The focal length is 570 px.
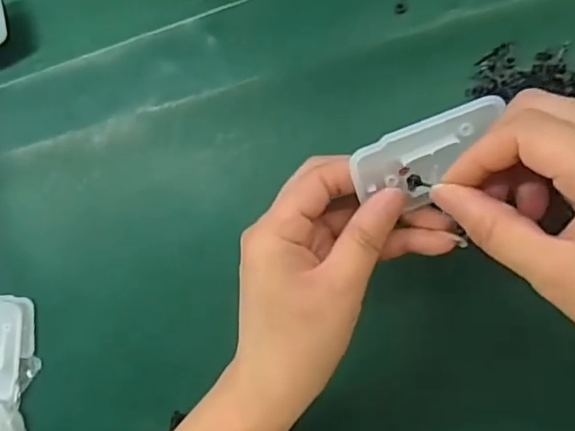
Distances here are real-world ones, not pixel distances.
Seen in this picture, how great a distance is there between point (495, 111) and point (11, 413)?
14.23 inches

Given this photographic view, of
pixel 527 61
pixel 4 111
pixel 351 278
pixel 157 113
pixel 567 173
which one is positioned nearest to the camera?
pixel 567 173

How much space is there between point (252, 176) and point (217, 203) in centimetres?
3.1

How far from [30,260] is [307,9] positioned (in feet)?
0.84

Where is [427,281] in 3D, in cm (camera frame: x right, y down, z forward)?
(8.0, 3.8, 33.7)

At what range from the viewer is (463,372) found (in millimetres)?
346

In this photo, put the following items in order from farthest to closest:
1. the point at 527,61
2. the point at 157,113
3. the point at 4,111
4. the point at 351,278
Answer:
the point at 4,111, the point at 157,113, the point at 527,61, the point at 351,278

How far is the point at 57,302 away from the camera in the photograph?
1.284 ft

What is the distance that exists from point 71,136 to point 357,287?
237 mm

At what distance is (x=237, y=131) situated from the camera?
361 mm

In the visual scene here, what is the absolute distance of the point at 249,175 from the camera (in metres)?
0.36

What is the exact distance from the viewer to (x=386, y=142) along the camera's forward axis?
0.25 meters

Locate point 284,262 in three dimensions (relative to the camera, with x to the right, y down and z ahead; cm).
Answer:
(-0.2, 2.0, 24.0)

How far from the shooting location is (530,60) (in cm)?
32.7

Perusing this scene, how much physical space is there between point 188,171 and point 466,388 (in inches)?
8.54

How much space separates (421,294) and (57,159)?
0.26 meters

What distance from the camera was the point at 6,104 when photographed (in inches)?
16.00

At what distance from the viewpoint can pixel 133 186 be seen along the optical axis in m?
0.38

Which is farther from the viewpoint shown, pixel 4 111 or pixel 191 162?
pixel 4 111

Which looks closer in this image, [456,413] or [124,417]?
[456,413]

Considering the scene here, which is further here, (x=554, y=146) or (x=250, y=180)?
(x=250, y=180)

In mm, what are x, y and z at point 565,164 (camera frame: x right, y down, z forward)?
(98, -18, 213)

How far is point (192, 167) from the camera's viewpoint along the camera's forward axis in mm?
371
